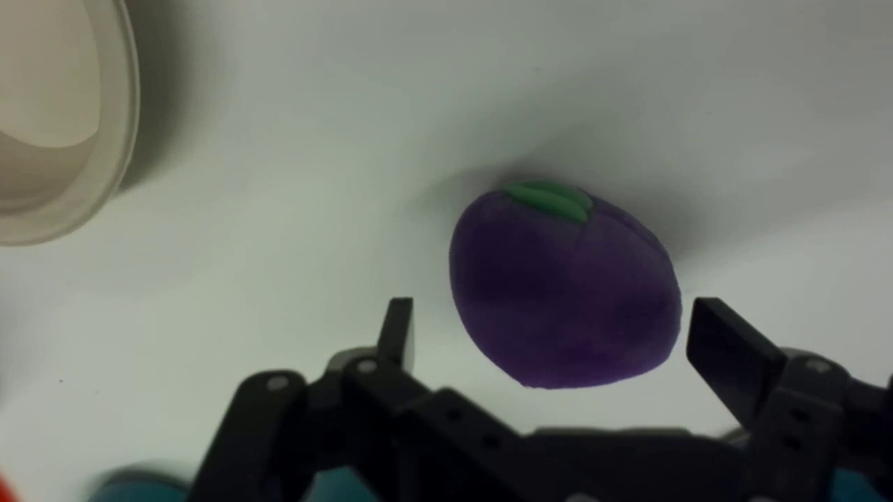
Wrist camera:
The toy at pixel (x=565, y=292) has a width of 7 centimeters.
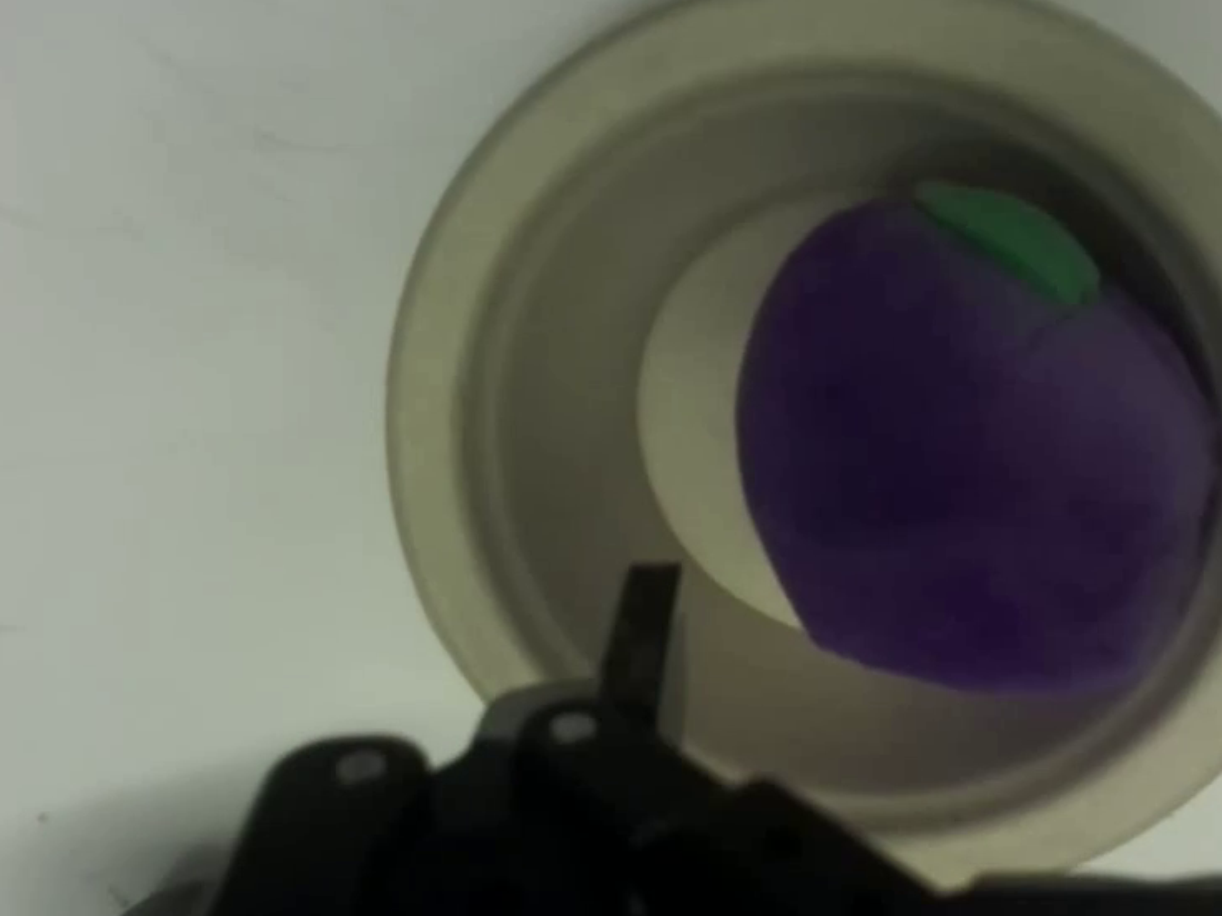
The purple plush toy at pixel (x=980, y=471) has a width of 7 centimeters.
